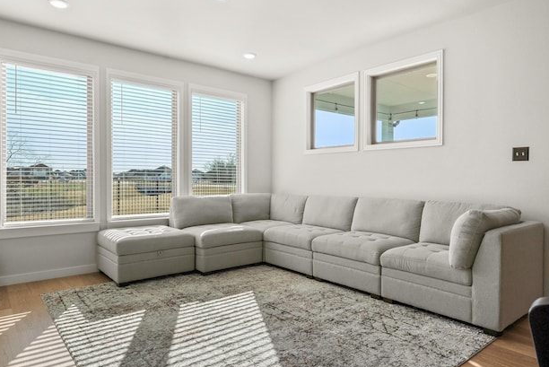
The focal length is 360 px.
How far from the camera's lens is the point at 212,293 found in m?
3.42

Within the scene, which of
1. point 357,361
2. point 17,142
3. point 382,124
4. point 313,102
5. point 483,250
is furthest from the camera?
point 313,102

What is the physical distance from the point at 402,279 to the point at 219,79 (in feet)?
12.4

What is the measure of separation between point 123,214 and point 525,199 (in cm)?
428

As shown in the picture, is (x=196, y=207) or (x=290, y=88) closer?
(x=196, y=207)

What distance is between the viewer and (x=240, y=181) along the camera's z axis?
5685mm

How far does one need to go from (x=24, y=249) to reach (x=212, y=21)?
10.1ft

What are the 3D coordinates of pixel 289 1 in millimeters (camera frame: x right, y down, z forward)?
(135, -1666, 3330)

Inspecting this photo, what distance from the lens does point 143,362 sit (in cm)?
211

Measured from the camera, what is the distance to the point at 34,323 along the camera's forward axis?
2738mm

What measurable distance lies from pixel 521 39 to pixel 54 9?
4.33 metres

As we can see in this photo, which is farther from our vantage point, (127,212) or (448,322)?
(127,212)

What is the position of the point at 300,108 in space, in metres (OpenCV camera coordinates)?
(0.38, -1.14, 5.50)

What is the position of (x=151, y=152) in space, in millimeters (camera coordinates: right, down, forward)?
(-1605, -409, 4718)

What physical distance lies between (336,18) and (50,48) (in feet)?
10.1

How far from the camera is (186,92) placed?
499 centimetres

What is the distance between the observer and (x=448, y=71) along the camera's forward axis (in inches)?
148

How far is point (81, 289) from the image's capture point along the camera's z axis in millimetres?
3542

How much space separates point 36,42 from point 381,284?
4281mm

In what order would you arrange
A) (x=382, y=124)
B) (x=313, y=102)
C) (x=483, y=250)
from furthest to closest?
(x=313, y=102), (x=382, y=124), (x=483, y=250)

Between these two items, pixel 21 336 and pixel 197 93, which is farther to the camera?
pixel 197 93

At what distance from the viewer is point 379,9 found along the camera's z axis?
11.4ft

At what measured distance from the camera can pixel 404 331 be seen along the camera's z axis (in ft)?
8.44
